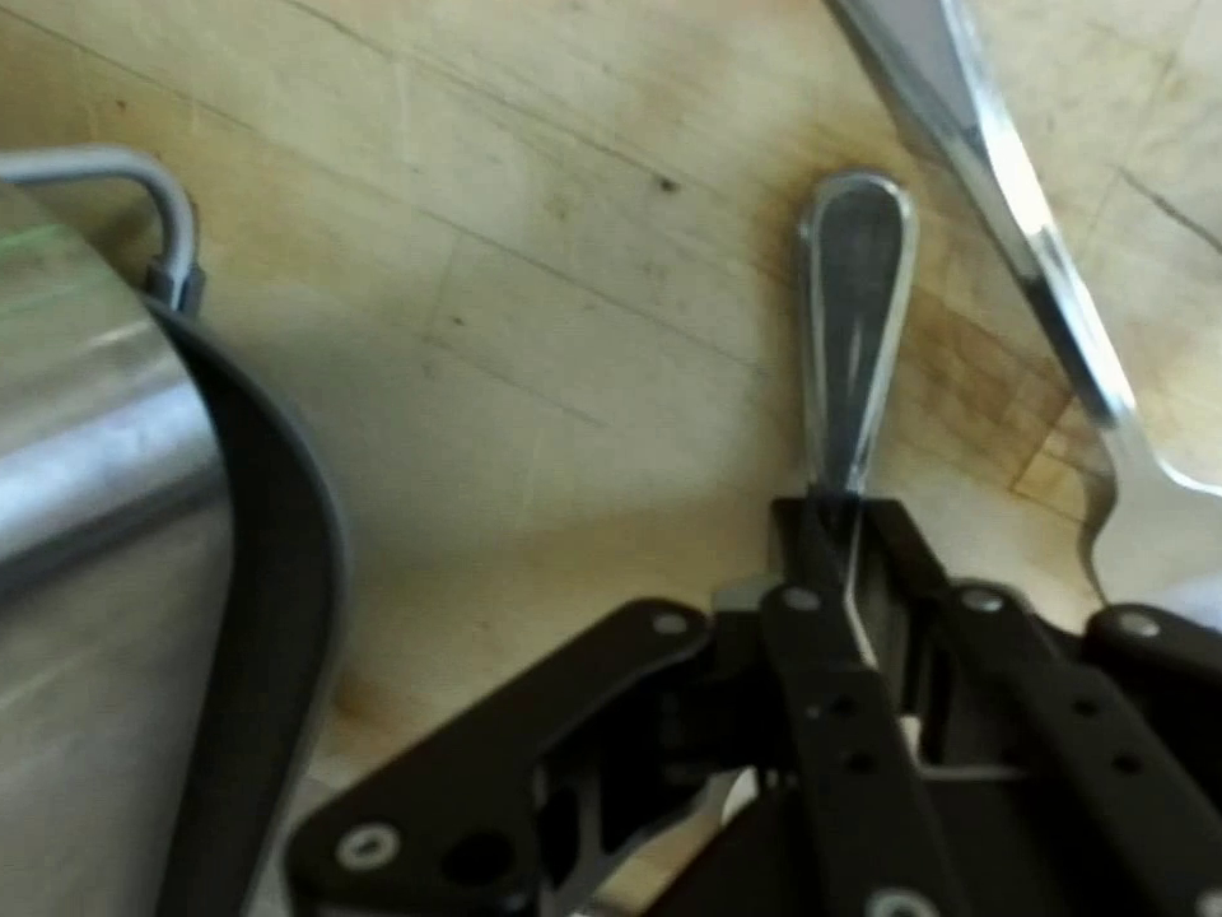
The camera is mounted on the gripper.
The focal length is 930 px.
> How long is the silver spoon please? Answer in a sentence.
The longest measurement of the silver spoon is around 5.4 centimetres.
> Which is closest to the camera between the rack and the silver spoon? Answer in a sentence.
From the camera's viewpoint, the closer of the rack and the silver spoon is the rack.
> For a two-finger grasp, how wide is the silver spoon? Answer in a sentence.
Edge to edge, the silver spoon spans 1.6 centimetres.
